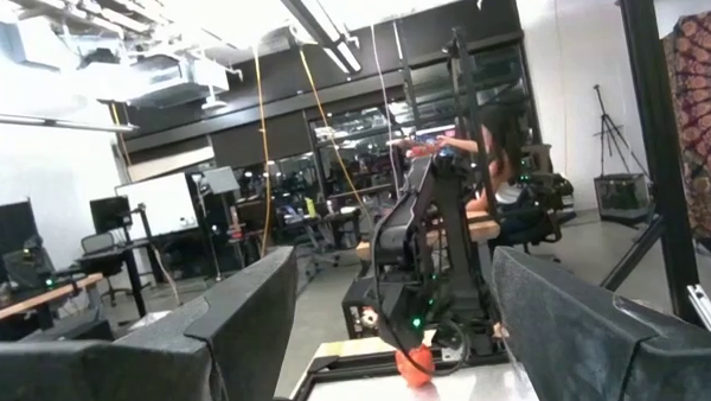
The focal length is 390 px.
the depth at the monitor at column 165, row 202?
4.74 metres

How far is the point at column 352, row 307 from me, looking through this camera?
2.32 metres

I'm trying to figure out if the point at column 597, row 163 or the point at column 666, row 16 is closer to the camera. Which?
The point at column 666, row 16

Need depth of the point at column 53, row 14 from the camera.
2.97 metres

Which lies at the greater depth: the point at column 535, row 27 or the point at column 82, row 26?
The point at column 535, row 27

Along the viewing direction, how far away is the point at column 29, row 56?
2.86 metres

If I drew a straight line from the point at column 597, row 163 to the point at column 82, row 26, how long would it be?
5.66 metres

